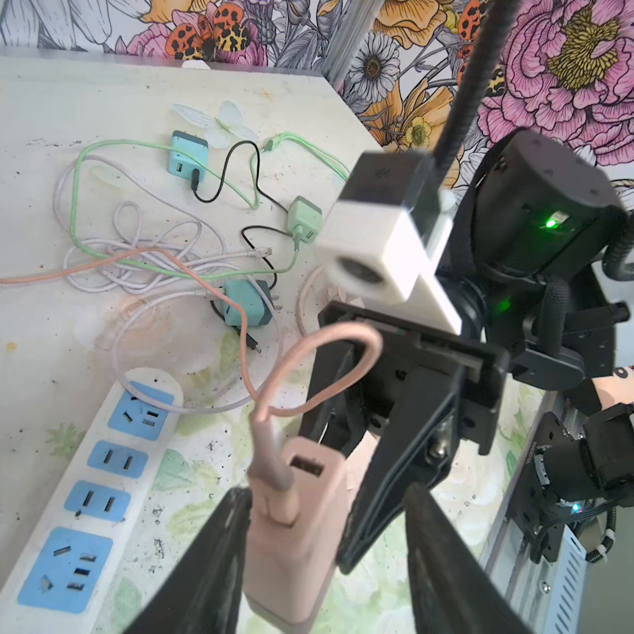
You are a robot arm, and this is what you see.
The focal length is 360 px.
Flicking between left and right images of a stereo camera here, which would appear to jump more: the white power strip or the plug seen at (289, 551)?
The plug

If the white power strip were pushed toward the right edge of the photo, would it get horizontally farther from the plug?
No

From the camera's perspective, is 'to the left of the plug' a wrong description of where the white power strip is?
No

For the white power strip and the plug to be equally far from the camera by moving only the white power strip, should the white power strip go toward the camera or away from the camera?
Toward the camera

